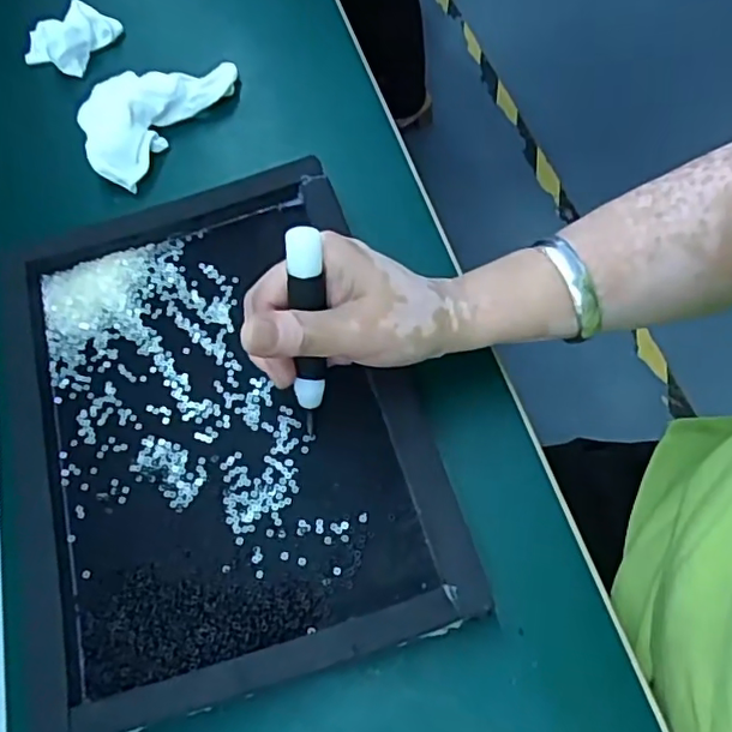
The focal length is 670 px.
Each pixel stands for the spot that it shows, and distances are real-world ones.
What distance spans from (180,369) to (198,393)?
0.068ft

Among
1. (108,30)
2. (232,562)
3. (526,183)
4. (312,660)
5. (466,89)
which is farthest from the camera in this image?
(466,89)

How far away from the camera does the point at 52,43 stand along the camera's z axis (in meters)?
0.541

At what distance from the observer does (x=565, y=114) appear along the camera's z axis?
63.29 inches

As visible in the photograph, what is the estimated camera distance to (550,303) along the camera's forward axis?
34.7cm

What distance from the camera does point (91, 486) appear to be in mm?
371

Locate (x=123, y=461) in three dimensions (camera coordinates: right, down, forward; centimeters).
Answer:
(-13.6, 5.3, 37.5)

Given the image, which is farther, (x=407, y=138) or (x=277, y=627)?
(x=407, y=138)

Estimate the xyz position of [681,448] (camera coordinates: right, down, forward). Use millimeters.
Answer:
(217, 57, 460)

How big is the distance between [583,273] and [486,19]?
157.8 centimetres

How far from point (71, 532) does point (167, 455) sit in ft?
0.209

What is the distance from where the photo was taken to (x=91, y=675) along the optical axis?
1.054 feet

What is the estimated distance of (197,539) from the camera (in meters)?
0.349

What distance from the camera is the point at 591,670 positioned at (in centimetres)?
32.9

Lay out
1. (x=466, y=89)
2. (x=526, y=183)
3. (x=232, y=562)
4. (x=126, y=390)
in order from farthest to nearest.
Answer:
1. (x=466, y=89)
2. (x=526, y=183)
3. (x=126, y=390)
4. (x=232, y=562)

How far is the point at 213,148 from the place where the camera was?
1.714 feet

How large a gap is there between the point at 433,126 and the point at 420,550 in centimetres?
134.5

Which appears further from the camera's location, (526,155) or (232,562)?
(526,155)

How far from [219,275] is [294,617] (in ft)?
0.714

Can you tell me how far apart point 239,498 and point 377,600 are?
0.091 m

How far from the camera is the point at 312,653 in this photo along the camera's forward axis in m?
0.308

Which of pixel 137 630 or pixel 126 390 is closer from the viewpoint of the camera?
pixel 137 630

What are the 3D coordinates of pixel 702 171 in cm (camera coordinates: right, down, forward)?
(17.4, -10.1, 34.6)
